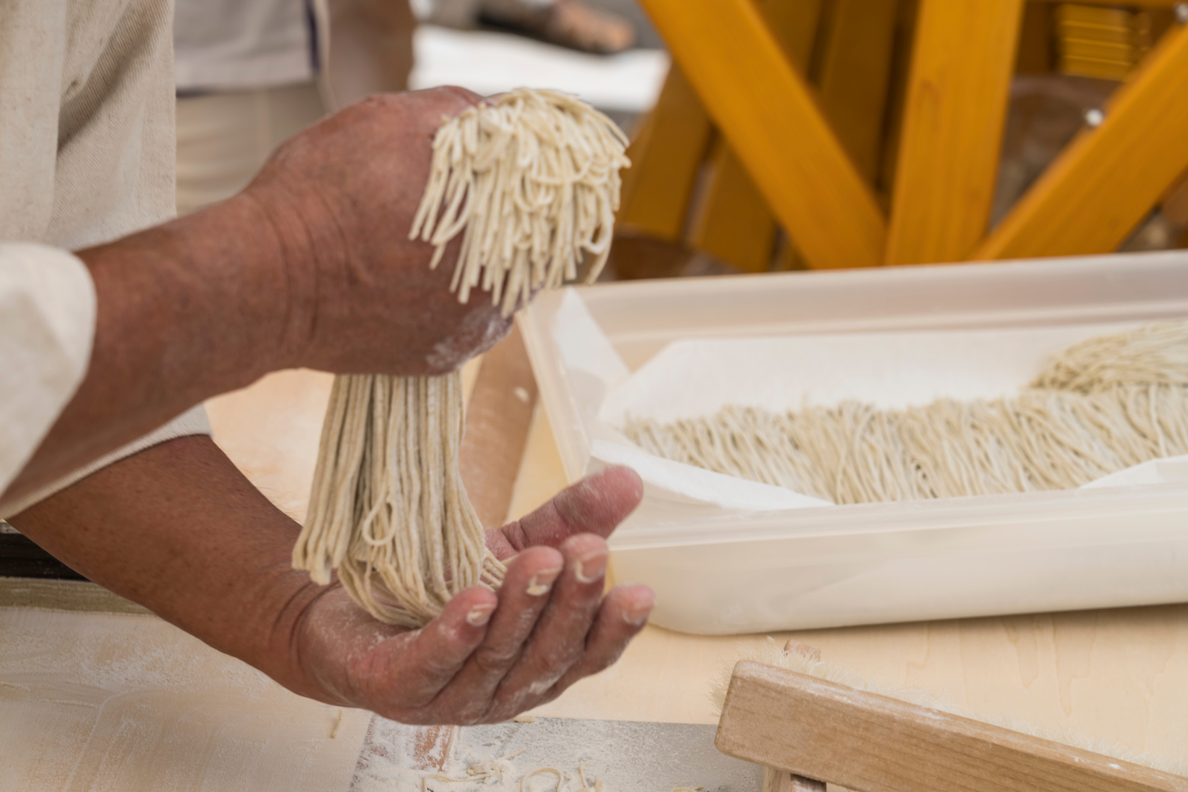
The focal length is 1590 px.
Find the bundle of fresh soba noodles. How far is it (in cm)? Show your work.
Pixel: (417, 422)
Edge pixels: (355, 597), (560, 94)
Apparent size = √((560 − 355)² + (597 − 94)²) = 543 px
Actual size ≈ 21.5 cm
Depth = focal length × actual size / apparent size = 1590 × 21.5 / 543 = 63.0 cm
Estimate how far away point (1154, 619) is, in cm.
86.5
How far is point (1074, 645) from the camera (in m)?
0.846
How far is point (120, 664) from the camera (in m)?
0.796
